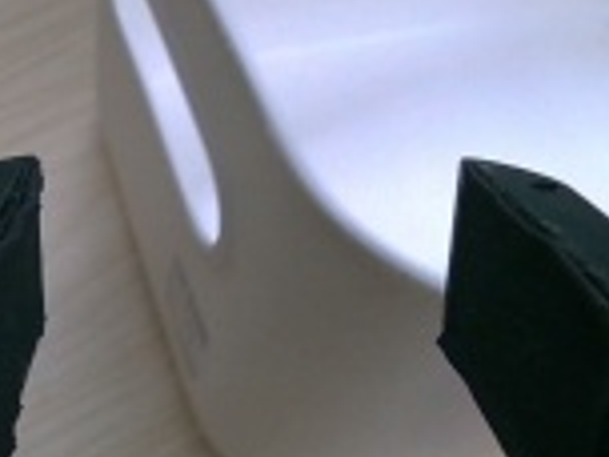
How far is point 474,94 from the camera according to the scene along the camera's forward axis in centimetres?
34.3

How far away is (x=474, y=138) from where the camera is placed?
33.3 centimetres

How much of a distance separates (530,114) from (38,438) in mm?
217

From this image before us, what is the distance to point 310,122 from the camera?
31.5 cm

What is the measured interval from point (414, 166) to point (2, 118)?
0.485ft

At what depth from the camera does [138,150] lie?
249 millimetres

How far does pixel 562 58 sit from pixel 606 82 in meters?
0.02

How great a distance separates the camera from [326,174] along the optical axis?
12.17 inches

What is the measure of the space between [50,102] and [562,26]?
0.686 ft

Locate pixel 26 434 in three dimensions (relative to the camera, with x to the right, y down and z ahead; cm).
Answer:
(-8.0, 5.9, 24.4)

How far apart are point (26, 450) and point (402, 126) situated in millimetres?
175

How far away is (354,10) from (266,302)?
189 millimetres

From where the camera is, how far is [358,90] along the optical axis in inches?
12.89

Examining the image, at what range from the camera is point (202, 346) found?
21.9 cm

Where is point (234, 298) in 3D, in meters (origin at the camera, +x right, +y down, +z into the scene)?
(-0.016, 0.015, 0.190)

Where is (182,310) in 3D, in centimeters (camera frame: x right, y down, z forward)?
(-3.3, 2.2, 23.3)

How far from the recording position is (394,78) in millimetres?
335

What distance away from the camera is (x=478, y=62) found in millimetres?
351
